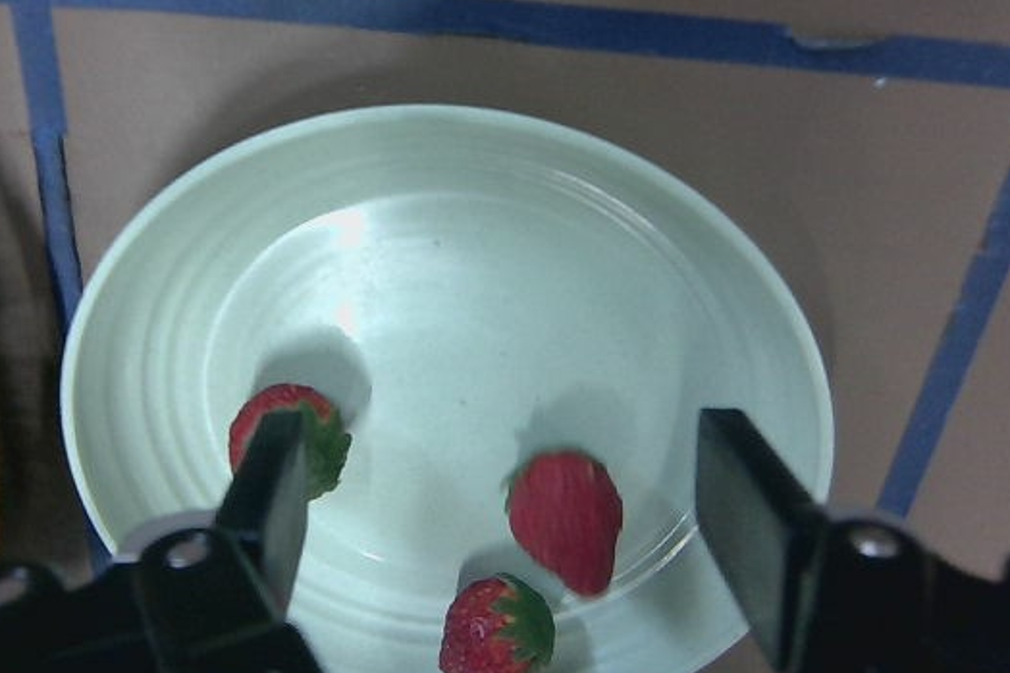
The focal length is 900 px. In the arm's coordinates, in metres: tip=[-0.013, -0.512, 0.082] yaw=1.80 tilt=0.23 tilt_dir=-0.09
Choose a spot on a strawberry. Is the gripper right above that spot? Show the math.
Strawberry: pixel (496, 625)
Going straight down, the gripper lands at: (509, 268)
Error right in the picture: about -0.002 m
Error up in the picture: about -0.107 m
Picture right, in the arm's axes = (cos(yaw), sin(yaw)) = (cos(1.80), sin(1.80)) = (-0.227, 0.974)
Picture up, in the arm's axes = (-sin(yaw), cos(yaw)) = (-0.974, -0.227)
Move = error right * picture right + error up * picture up = -0.002 * (-0.227, 0.974) + (-0.107) * (-0.974, -0.227) = (0.105, 0.022) m
New position = tip + move = (-0.013, -0.512) + (0.105, 0.022) = (0.092, -0.490) m
Length of the move = sqrt(0.105^2 + 0.022^2) = 0.107 m
Lined up (within 0.02 m)? 0.107 >= 0.02, so no
